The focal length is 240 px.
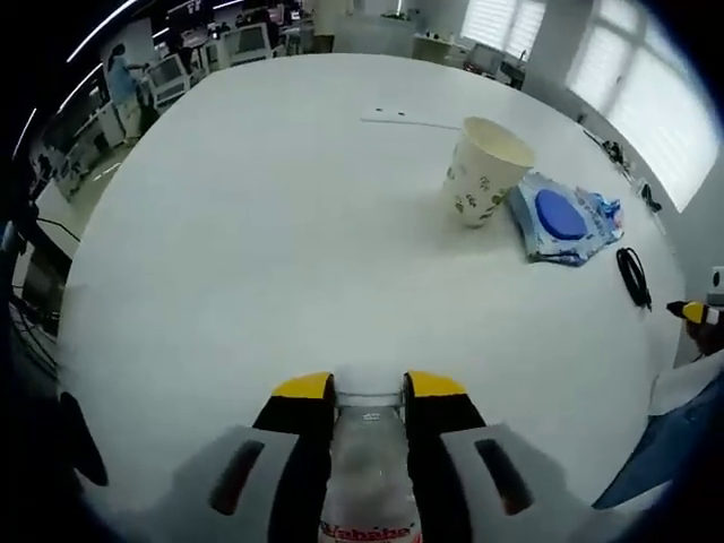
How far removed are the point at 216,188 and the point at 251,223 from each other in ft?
0.244

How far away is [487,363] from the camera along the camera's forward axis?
0.142 metres

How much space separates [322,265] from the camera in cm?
16.7

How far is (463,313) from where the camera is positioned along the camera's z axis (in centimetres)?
15.9

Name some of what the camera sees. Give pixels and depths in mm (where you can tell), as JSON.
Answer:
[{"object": "paper cup", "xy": [484, 169], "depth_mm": 139}, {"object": "blue disc", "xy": [562, 218], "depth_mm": 215}, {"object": "thin white strip", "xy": [407, 122], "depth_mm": 286}, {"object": "black cable", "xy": [631, 277]}, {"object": "white round table", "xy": [261, 226], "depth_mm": 178}, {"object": "clear water bottle", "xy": [363, 481]}]

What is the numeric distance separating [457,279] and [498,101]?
61.5 centimetres

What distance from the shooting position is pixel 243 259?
0.162m

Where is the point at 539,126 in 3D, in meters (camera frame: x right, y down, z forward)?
(0.455, -0.381, 0.431)

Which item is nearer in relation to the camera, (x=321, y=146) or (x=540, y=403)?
(x=540, y=403)

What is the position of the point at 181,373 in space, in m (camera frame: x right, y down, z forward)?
(-0.130, 0.073, 0.114)

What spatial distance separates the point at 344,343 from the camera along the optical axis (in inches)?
5.60

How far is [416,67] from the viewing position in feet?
1.695

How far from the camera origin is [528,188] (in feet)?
0.744

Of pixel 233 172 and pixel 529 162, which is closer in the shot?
pixel 529 162

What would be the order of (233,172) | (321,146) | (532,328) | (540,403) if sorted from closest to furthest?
(540,403), (532,328), (233,172), (321,146)

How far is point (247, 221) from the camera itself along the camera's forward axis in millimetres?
179

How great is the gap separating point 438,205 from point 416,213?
0.026 metres

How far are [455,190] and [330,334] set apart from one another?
0.470 feet
